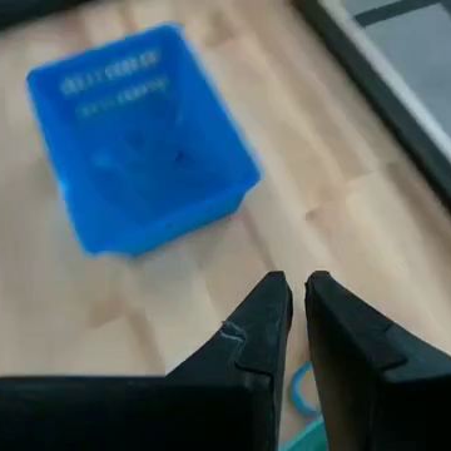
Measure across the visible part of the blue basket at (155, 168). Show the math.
Physical size ≈ 11.6 cm
Edge pixels: (57, 173), (224, 109)
Apparent size = sqrt((224 - 57)^2 + (173 - 109)^2) = 179 px
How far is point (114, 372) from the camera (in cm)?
25.8
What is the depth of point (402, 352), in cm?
6.5
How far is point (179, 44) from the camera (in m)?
0.303
